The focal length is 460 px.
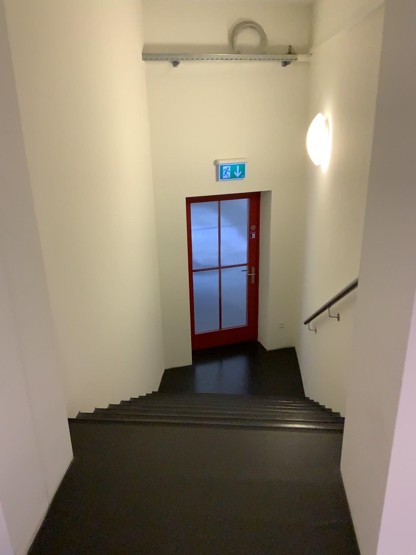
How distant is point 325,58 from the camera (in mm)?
3922

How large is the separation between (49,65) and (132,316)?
2127mm

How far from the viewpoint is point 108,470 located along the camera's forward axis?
2.09 metres

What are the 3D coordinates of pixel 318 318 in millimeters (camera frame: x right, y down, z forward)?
(960, 407, 3977)

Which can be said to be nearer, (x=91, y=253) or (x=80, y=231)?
(x=80, y=231)

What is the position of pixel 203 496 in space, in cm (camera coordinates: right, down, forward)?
(-1, 94, 194)

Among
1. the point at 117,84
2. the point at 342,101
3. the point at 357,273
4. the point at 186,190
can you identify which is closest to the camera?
the point at 357,273

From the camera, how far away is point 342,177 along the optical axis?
3133 mm

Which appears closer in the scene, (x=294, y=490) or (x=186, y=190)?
(x=294, y=490)

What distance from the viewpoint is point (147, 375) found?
4.53 metres

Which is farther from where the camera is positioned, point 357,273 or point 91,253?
point 91,253

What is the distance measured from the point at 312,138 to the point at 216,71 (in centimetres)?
141

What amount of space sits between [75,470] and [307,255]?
129 inches

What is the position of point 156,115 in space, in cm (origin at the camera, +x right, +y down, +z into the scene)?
(-51, -158, 465)

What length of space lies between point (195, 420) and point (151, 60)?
3.47m

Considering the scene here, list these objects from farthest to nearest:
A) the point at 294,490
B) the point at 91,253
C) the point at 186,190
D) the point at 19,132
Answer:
the point at 186,190, the point at 91,253, the point at 294,490, the point at 19,132

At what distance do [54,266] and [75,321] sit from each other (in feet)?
1.54

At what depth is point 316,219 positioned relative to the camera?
430 centimetres

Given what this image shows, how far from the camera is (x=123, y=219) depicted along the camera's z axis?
3.65 m

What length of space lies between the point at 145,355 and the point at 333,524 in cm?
281

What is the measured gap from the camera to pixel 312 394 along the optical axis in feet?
14.4

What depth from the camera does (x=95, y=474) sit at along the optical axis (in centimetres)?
206

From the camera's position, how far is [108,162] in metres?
3.26
